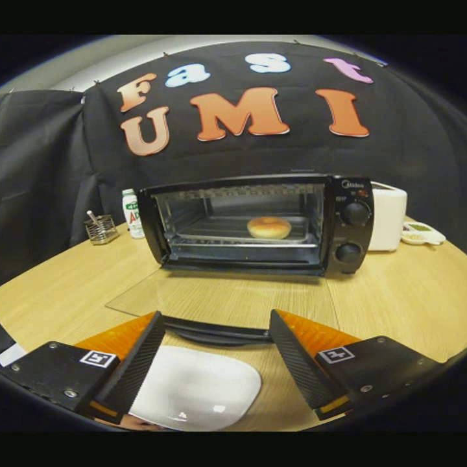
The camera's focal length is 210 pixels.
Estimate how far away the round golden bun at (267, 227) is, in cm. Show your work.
True size ~ 7.4 cm
Edge pixels: (247, 226), (291, 229)
Size in pixels = sqrt((291 - 247)**2 + (229 - 226)**2) = 44 px
Distance = focal length * true size / size in pixels = 210 * 7.4 / 44 = 35.3 cm
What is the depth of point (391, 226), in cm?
30.6
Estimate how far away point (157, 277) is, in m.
0.390
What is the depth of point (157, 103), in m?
0.751
